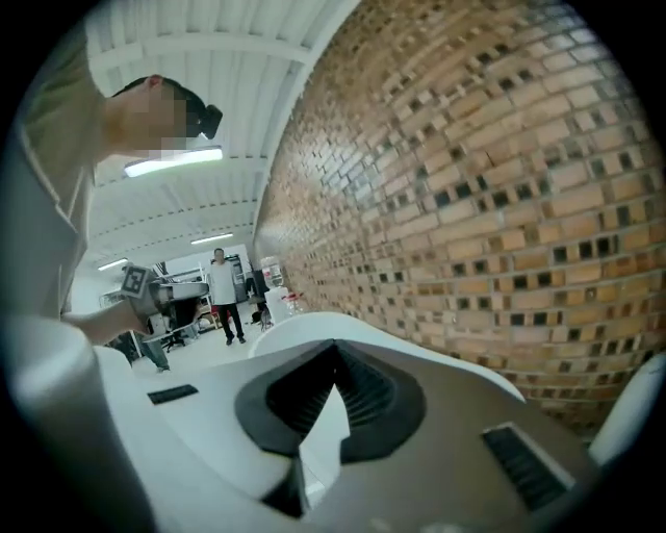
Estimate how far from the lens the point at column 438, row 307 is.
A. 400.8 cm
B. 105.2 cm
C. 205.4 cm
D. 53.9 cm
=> D.
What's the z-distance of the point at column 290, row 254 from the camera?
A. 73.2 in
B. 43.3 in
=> A.
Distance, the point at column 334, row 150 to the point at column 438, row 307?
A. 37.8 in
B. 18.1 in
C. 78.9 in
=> A.
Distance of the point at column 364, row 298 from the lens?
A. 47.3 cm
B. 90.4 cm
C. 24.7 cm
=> B.
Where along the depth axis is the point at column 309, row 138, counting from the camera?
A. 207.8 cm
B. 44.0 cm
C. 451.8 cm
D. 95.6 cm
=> D.
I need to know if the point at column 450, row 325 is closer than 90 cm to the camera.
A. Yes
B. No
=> A.
